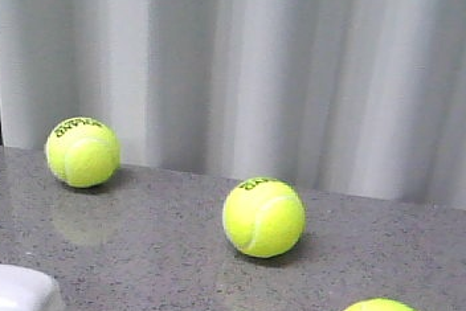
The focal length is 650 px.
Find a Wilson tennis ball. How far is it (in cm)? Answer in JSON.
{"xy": [82, 150], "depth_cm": 59.9}
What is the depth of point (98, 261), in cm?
52.7
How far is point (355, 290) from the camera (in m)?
0.515
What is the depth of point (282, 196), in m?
0.518
